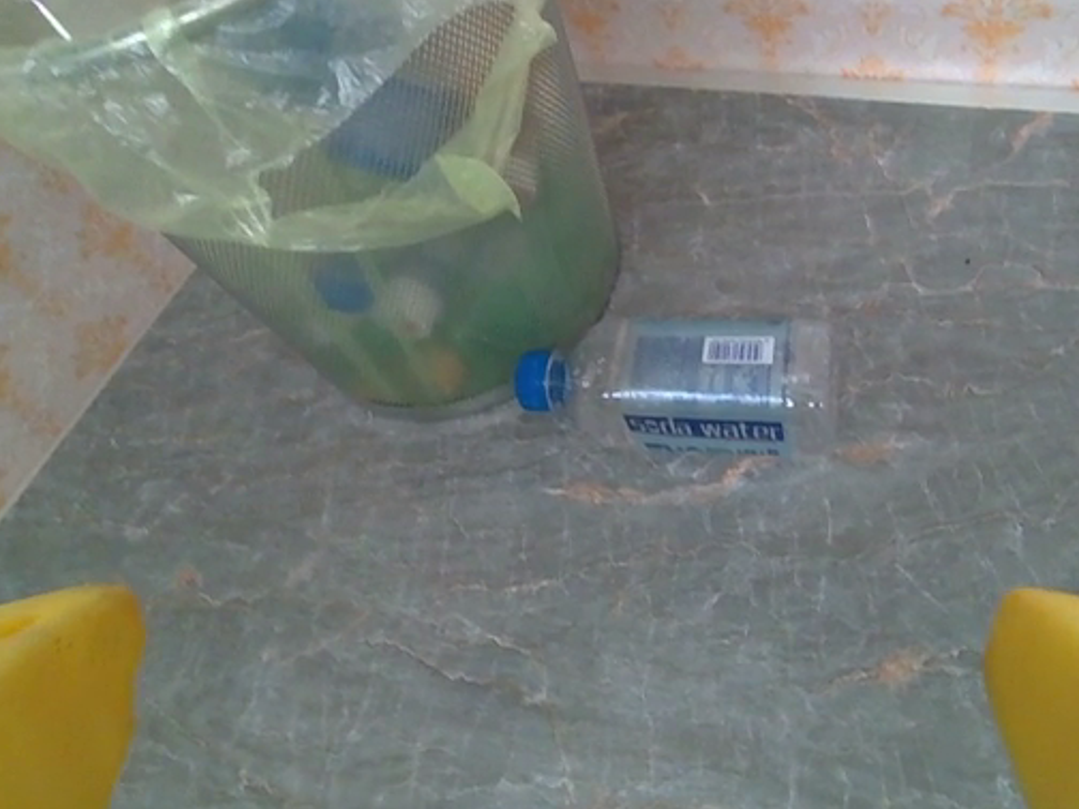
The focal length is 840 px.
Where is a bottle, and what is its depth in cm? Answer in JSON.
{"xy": [673, 386], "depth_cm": 39.2}
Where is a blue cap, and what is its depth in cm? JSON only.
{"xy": [540, 375], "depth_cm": 43.6}
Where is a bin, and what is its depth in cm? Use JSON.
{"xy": [350, 127], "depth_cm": 29.0}
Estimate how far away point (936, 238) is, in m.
0.466
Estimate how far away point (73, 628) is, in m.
0.081
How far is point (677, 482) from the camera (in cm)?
42.4
